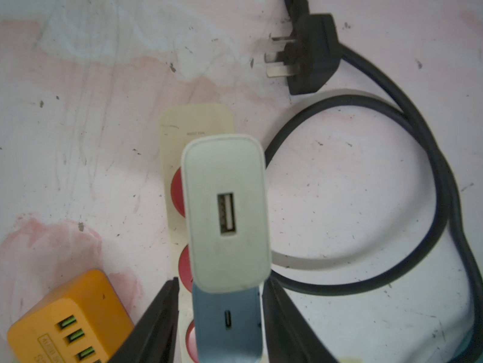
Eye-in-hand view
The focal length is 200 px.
To face the white charger located at x=222, y=160 head-on, the hand should translate 0.0 cm to the right and 6.4 cm up.
Along where the gripper points, the separation between its tips and the black plug located at x=311, y=56 is 6.5 cm.
The side-to-side move that centers the gripper on the black plug located at x=311, y=56 is 4.9 cm to the right.
In the wrist camera image, the vertical offset of the black plug located at x=311, y=56 from the gripper's pointing line is 9.3 cm up.
